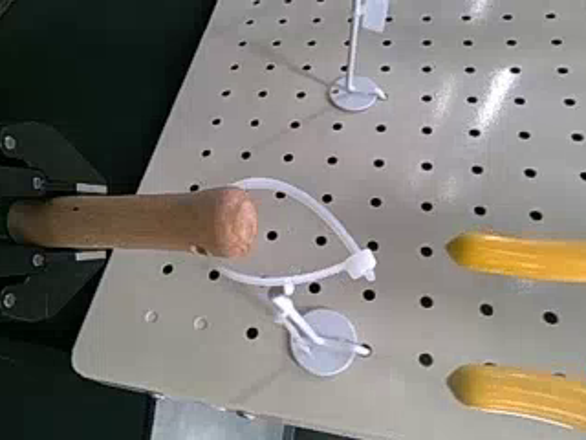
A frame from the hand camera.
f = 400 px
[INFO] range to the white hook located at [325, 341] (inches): 7.8
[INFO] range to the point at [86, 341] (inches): 8.3
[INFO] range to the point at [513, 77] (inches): 11.0
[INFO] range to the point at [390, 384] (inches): 7.5
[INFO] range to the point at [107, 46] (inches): 14.8
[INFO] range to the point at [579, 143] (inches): 9.7
